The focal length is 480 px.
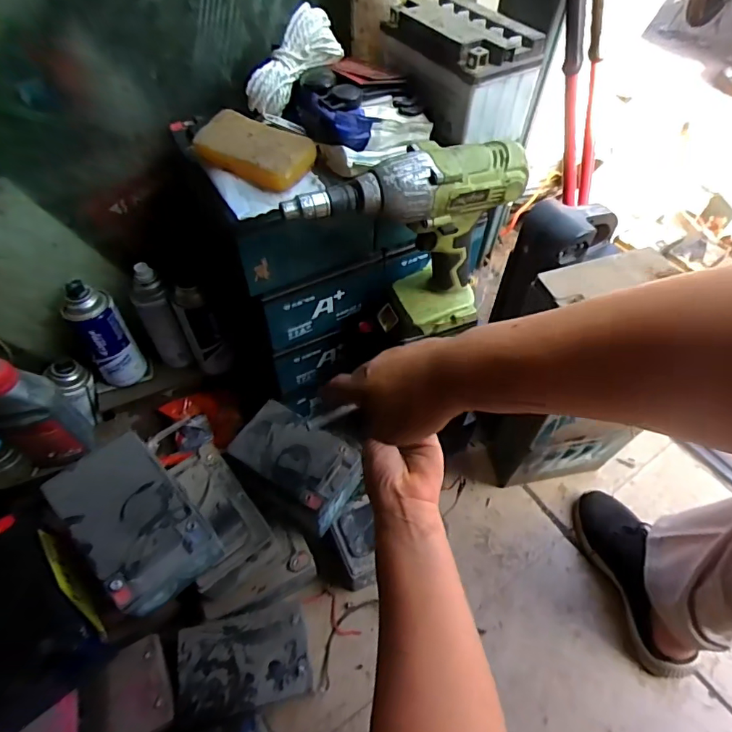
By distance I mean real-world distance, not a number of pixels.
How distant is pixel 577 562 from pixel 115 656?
630mm

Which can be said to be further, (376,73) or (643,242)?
(643,242)

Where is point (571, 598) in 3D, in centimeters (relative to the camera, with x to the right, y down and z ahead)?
(29.9, 33.8, 69.5)

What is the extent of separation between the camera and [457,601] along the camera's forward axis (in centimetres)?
36.3

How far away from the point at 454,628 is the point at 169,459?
41.2cm

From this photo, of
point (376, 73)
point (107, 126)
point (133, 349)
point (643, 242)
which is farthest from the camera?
point (643, 242)

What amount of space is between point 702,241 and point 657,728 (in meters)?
0.86

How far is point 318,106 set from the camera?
442 millimetres

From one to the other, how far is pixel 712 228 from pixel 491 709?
1.30 meters

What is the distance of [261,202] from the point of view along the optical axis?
1.427 feet

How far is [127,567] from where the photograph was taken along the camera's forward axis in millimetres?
423

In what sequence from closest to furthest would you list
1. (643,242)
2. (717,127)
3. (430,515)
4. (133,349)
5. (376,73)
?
(430,515) < (376,73) < (133,349) < (643,242) < (717,127)

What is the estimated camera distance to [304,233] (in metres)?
0.48

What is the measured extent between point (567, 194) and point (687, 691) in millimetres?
762

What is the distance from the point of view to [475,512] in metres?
0.76

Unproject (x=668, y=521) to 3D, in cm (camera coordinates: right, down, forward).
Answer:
(41.3, 21.2, 65.2)

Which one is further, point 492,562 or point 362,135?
point 492,562

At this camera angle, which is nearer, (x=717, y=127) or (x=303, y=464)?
(x=303, y=464)

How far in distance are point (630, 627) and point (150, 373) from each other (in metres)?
0.77

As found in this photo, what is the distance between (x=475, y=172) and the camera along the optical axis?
0.41 metres

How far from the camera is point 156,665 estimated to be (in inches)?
21.44

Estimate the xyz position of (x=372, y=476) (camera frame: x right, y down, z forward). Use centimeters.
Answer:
(0.6, 10.3, 44.6)

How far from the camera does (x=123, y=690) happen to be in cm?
52.8
